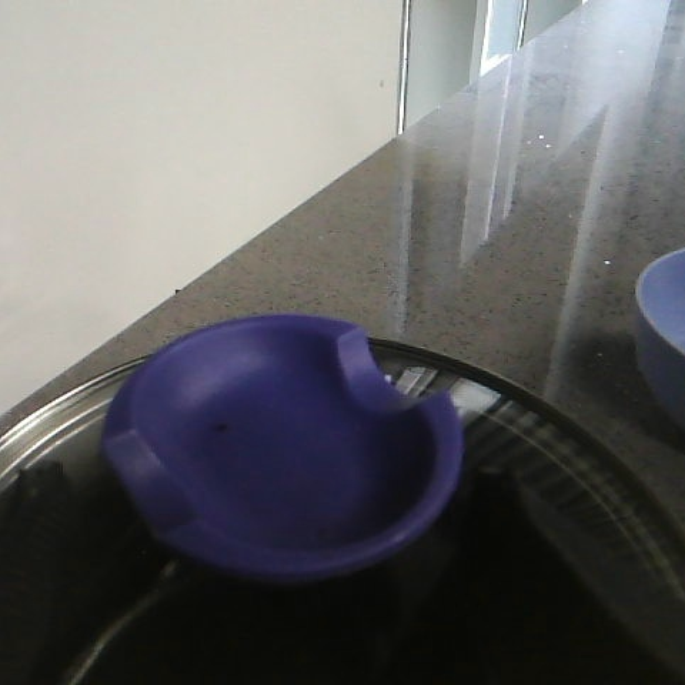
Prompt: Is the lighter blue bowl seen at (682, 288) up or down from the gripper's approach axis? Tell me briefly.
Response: It's down in the gripper's frame.

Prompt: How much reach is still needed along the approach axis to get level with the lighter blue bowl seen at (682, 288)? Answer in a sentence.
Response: Ignoring sideways offset, the lighter blue bowl seen at (682, 288) is ahead of the fingertips along the gripper's axis by 27.9 cm.

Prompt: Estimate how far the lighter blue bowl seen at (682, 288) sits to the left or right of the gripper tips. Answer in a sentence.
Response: Seen from the wrist camera, the lighter blue bowl seen at (682, 288) is offset from the fingertips by 23.5 cm to the right.

